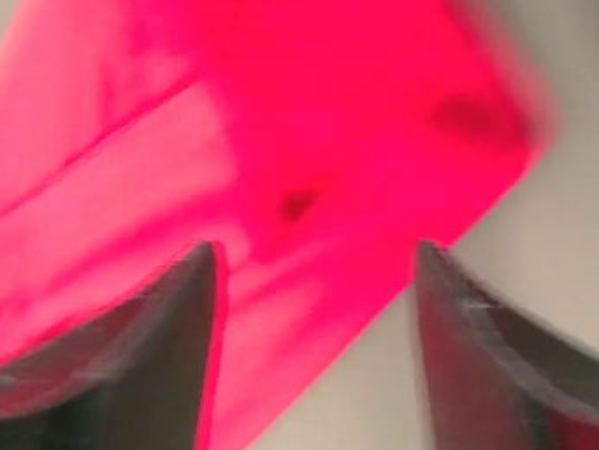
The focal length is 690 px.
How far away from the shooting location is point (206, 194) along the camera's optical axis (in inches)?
11.91

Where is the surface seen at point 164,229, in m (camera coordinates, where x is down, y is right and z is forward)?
(0.001, -0.061, 0.318)

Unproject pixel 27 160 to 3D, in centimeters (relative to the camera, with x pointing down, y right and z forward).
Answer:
(-3.3, -13.7, 35.0)

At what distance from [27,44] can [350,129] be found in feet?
0.577

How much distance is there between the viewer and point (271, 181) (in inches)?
11.25

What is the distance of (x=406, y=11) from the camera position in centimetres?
24.8

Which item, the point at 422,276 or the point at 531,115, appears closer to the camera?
the point at 422,276

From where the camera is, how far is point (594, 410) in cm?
6.5

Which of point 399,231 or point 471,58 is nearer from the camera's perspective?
point 471,58

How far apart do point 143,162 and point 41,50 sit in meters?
0.080

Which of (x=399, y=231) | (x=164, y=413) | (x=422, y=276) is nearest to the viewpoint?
(x=164, y=413)

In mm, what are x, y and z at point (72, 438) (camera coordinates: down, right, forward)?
(19, -20, 65)

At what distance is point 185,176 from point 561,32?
0.167m

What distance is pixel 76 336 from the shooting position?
0.096m

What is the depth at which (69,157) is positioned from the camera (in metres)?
0.336

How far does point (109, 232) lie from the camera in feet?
1.094

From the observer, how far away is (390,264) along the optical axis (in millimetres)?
272

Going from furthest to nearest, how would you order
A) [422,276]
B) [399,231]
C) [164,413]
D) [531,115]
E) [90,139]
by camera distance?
1. [90,139]
2. [399,231]
3. [531,115]
4. [422,276]
5. [164,413]

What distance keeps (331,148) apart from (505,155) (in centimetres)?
6.7

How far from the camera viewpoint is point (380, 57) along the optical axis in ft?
0.837

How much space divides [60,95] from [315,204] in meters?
0.142

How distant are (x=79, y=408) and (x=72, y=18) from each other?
28.8 cm

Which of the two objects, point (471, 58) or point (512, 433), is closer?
point (512, 433)
